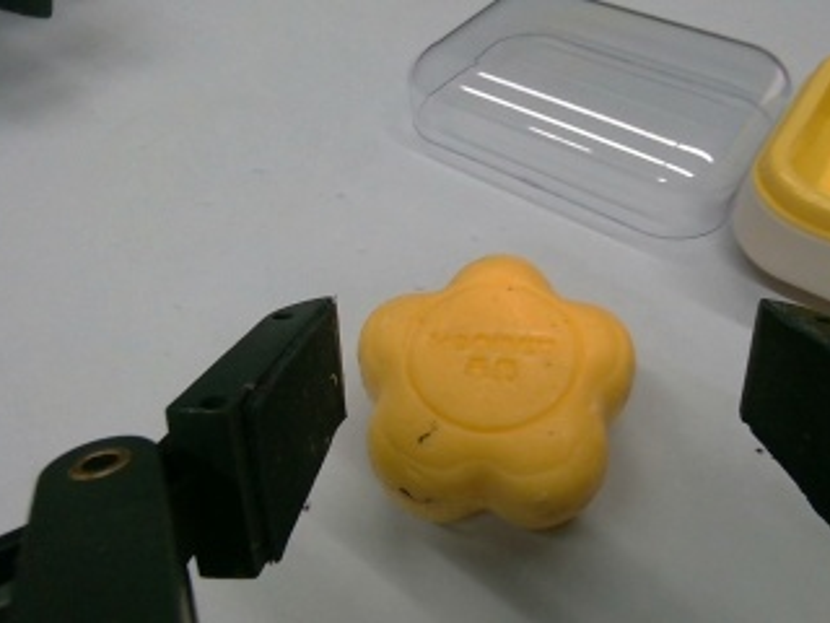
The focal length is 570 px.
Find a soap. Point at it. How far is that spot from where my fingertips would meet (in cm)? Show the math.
Where the fingertips would meet: pixel (539, 344), depth ≈ 11.2 cm
Soap: pixel (496, 390), depth ≈ 11.6 cm
Ahead = object depth - fingertip depth = 11.6 - 11.2 = 0.4 cm
Right of the fingertips ≈ -0.8 cm
Down from the fingertips ≈ 1.0 cm
Total distance = √(ahead² + right² + down²) = √(0.4² + (-0.8)² + 1.0²) = 1.3 cm
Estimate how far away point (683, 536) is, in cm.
13.3
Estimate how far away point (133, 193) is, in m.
0.207
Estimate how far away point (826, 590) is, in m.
0.125
